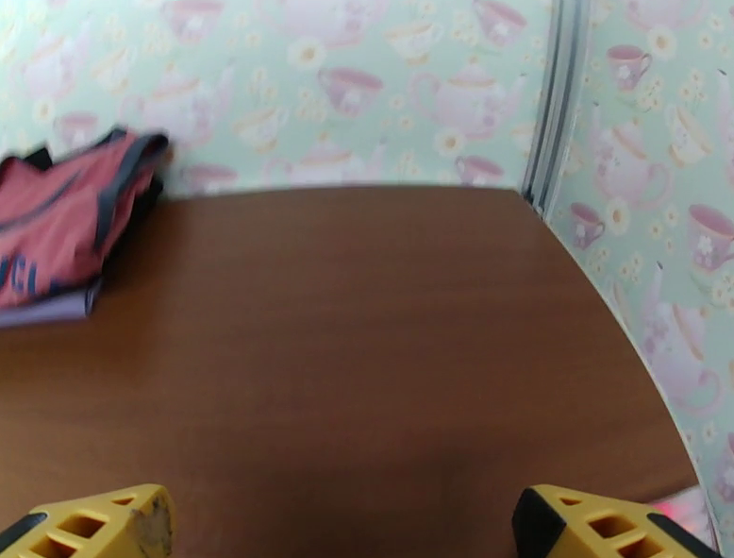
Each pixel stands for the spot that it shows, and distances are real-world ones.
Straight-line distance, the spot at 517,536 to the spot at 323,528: 99 millimetres.
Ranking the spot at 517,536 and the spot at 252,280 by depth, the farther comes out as the spot at 252,280.
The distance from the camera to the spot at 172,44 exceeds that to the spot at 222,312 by 66 millimetres.
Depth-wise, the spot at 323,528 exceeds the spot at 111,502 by 85 millimetres.
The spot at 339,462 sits 177 millimetres from the camera.
